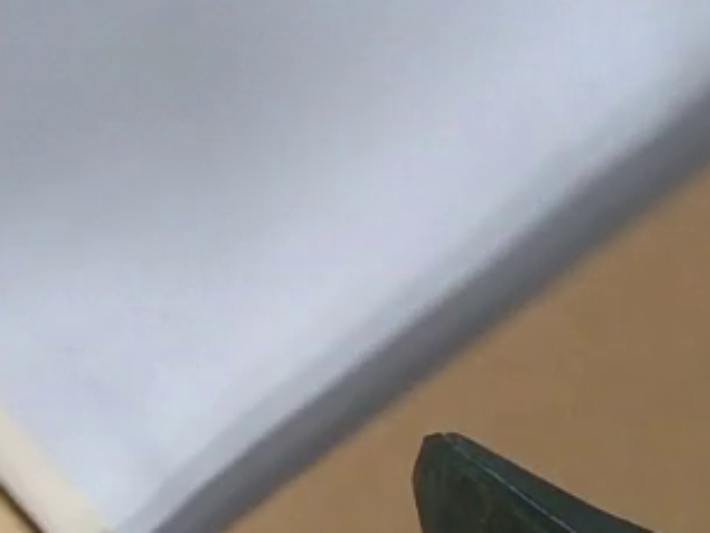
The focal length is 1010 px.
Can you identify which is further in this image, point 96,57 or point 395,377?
point 395,377

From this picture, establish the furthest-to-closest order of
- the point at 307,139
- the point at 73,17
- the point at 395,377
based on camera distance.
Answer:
the point at 395,377, the point at 307,139, the point at 73,17

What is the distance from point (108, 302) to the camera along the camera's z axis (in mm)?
241

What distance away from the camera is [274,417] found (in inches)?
10.42

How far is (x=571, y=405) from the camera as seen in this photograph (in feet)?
0.858

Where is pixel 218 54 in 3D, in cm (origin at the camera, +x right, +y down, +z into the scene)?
(-3.2, -4.9, 23.6)

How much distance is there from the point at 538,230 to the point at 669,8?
6.2 centimetres

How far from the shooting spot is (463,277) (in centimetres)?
27.3

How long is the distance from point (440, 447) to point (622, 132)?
0.516 feet

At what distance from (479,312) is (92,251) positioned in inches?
4.12

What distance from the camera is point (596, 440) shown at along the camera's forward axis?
265 mm

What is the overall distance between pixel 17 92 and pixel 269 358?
92mm

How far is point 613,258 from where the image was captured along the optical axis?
0.255 m

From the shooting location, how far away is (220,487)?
10.42 inches

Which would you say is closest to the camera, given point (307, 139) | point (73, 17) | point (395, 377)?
point (73, 17)

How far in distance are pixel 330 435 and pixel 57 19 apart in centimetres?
12.8

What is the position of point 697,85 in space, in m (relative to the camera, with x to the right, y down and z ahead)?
(0.085, -0.046, 0.282)

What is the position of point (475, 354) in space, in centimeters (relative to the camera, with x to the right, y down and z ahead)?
(2.8, 2.1, 25.3)

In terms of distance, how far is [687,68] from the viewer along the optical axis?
28.0 centimetres

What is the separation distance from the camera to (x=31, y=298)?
9.21 inches

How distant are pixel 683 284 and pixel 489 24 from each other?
0.078m

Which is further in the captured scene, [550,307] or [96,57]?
[550,307]
